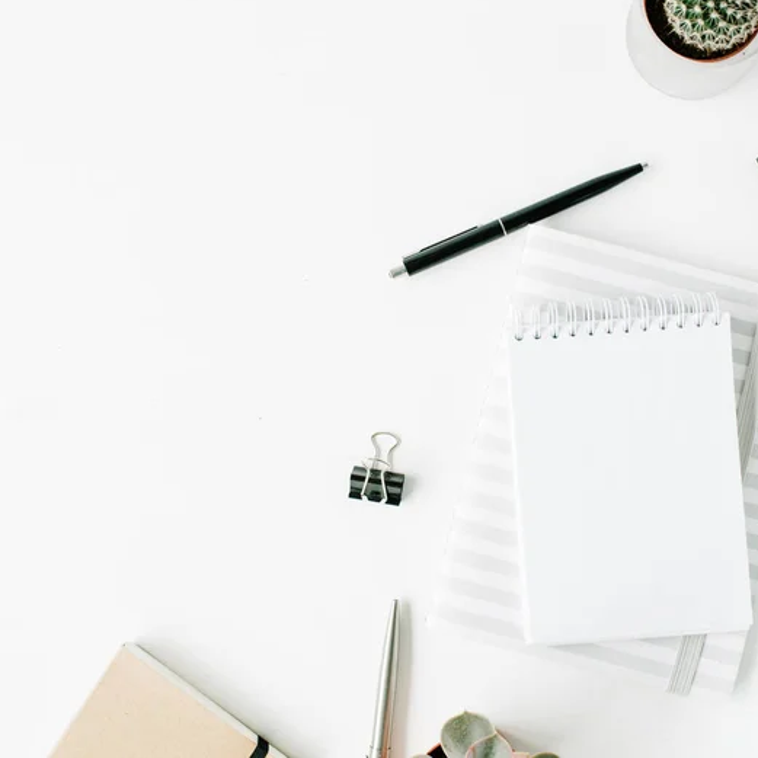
1. What's the spatial distance between the black binder clip at (379, 473) and the blank notepad page at (629, 482), in centimeters? A rough figure will do. Just the number.
12
2. How far would I have to move to get from the black pen at (511, 223) to the white ceramic pot at (691, 69) in a straight line, in centimeters? A rough figure will do. Just the number.
11
3. need distance the spot at pixel (320, 304) to the spot at pixel (527, 201)
In centimeters, please. A rough figure will do. Just the number.
11
4. In the actual world, the spot at pixel (122, 95) is how far from the spot at pixel (619, 89), in centimeters? A rough figure will do. Just the number.
24
5. Checking: how far is the blank notepad page from my camera right now, in centimeters? A rough figure will do. Just the number.
63
6. depth from camera for the black pen at (511, 223)
In centimeters, please. A rough figure will do. Just the number.
65
7. From this vantage point, how far off is the spot at pixel (619, 89), in centimeters? A rough figure will do. Just the number.
66
